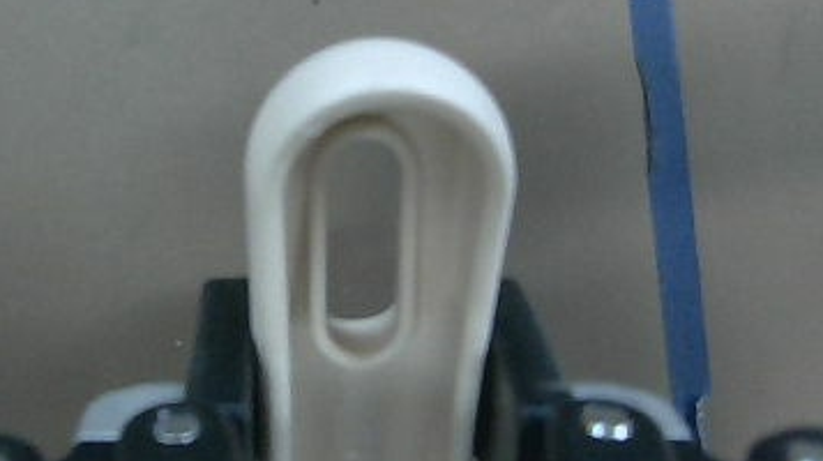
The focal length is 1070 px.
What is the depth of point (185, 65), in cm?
23.3
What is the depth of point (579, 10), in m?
0.23
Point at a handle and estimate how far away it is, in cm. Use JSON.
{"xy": [370, 393], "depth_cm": 15.4}
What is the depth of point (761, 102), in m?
0.24
